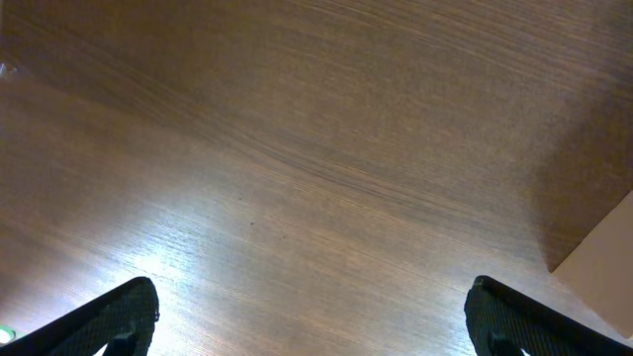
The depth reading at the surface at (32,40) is 38.3 cm.
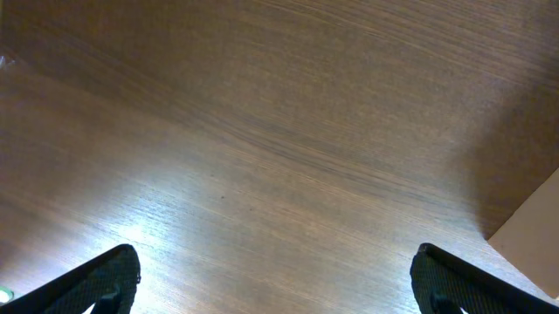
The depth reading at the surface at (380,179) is 34.4 cm.
